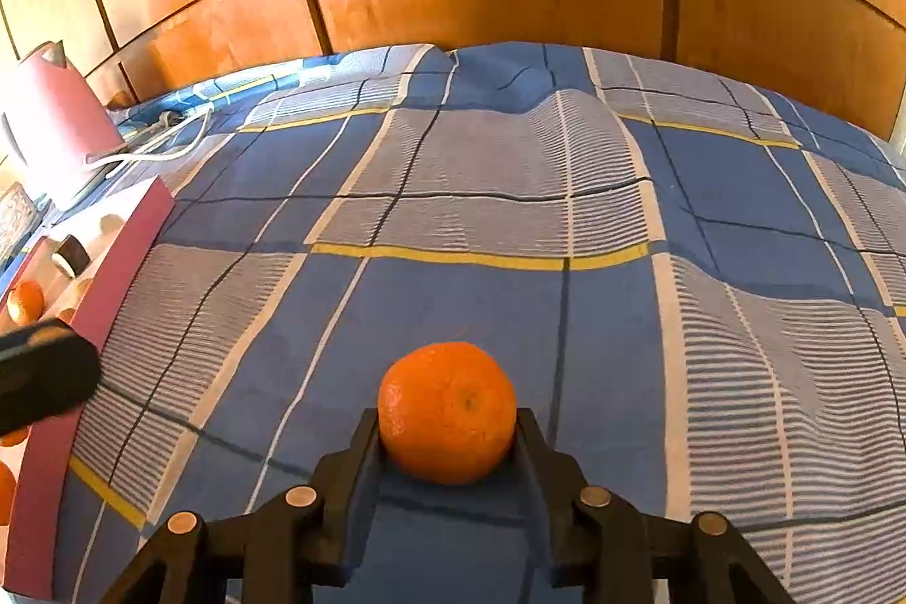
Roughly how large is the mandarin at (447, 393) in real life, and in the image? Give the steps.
Physical span: about 4.0 cm
Edges: (447, 342), (447, 484)
Apparent span = 484 - 342 = 142 px
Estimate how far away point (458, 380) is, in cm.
10.6
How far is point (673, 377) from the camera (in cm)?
12.4
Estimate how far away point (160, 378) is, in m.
0.157
